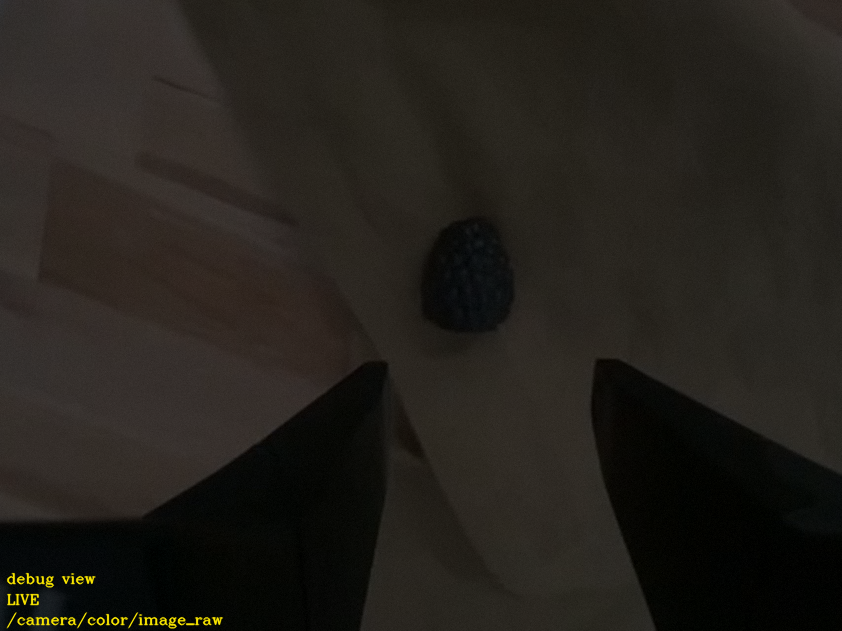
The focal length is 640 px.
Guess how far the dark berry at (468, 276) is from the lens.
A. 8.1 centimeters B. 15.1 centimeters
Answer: B.
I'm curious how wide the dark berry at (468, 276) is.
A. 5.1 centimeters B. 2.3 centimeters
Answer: B.
